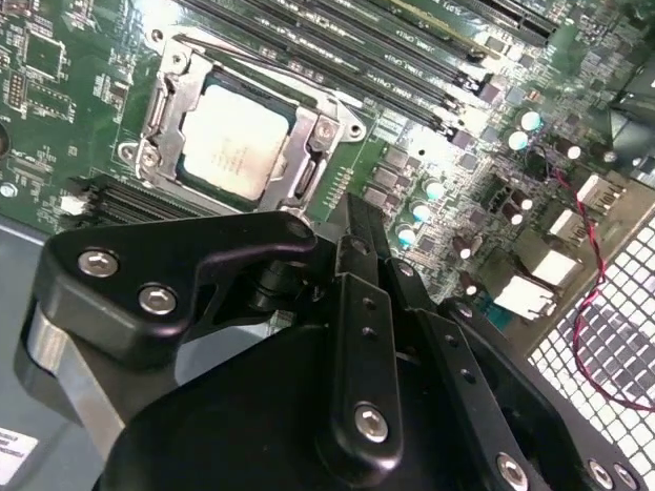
Comparing how far point 632,354 and the socket located at 162,117 are from the camera, the nearer is point 632,354.
Taking depth into account, point 566,435 and the socket located at 162,117 are 0.19 metres apart.
Along the camera's viewing axis, the motherboard located at 56,85 is 0.19 metres out.
Point 477,264 has a depth from the camera of 0.22 metres.
